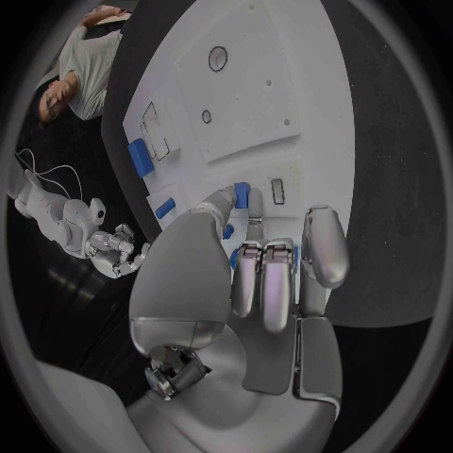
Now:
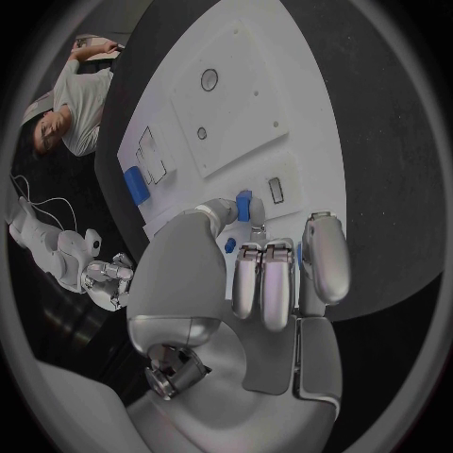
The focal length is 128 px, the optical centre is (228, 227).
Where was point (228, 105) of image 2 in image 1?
[237, 91]
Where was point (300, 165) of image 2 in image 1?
[307, 171]
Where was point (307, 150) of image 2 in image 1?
[317, 157]
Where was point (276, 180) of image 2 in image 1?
[279, 182]
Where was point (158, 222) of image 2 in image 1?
[161, 195]
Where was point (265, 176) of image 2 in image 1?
[268, 175]
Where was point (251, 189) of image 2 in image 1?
[252, 183]
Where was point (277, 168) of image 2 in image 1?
[282, 169]
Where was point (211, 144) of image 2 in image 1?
[216, 130]
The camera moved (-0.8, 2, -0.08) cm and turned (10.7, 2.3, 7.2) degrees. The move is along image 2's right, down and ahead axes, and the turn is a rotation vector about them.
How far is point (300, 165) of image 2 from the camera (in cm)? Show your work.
Same point in image 1: (307, 171)
Lens distortion: too large to triangulate
Depth by eye ≈ 11.5 cm
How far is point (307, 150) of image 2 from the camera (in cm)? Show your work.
Same point in image 1: (317, 157)
Lens distortion: too large to triangulate
Depth by eye ≈ 10.6 cm
